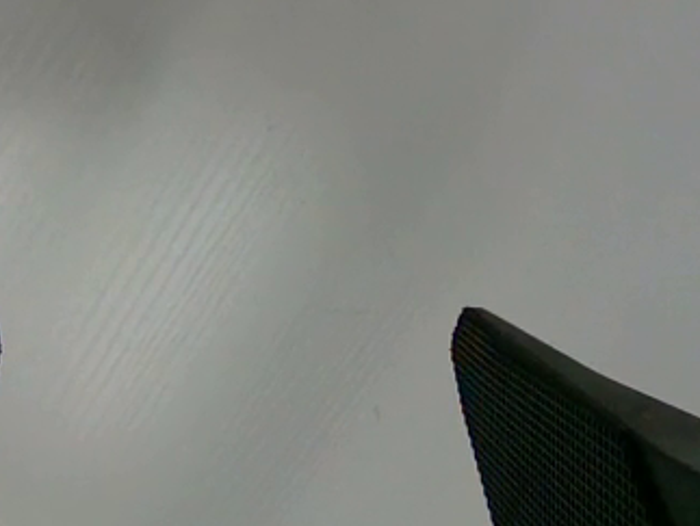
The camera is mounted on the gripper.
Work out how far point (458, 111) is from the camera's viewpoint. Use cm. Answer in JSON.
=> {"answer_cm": 32.1}
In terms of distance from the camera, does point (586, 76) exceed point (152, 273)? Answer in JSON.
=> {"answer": true}
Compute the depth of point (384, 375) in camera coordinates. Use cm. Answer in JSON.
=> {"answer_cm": 35.6}
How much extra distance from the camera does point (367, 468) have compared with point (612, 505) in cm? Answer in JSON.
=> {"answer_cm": 27.6}
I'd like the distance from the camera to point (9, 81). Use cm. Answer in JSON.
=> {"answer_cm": 24.2}
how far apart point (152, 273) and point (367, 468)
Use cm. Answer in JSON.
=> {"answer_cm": 14.0}
